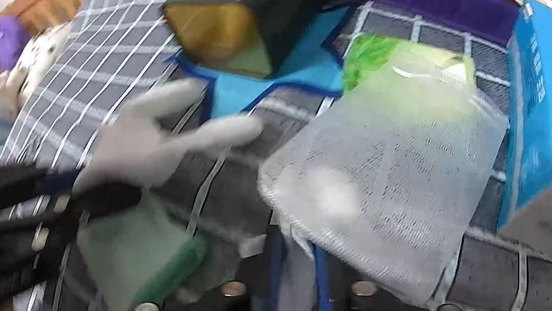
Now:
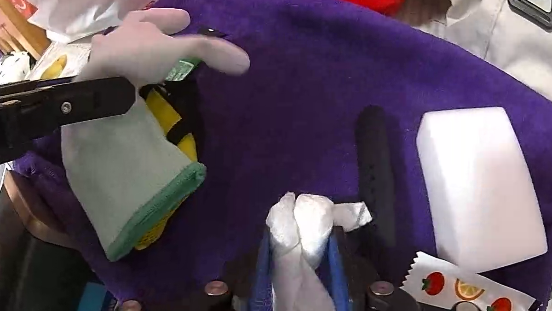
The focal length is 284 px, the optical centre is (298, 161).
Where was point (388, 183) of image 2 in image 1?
out of view
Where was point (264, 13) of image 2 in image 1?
out of view
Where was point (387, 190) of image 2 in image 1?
out of view
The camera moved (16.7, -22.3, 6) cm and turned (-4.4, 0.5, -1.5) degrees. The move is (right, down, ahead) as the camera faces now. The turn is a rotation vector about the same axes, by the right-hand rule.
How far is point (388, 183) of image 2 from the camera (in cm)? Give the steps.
Same point in image 1: out of view, so can't triangulate
Depth ~ 14.0 cm
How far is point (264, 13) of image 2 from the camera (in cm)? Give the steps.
Same point in image 1: out of view, so can't triangulate
Depth ~ 19.3 cm
